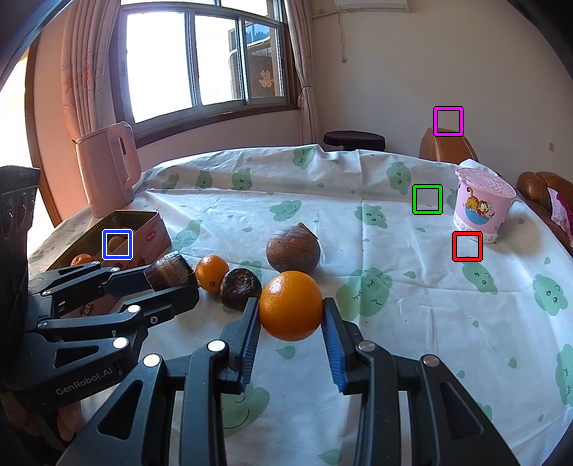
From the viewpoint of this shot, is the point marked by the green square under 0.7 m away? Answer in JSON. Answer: {"result": true}
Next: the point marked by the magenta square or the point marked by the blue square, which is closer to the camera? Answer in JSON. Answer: {"result": "point marked by the blue square"}
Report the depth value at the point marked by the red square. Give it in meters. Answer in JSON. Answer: {"result_m": 0.225}
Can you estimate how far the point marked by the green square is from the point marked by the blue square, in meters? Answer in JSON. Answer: {"result_m": 0.498}
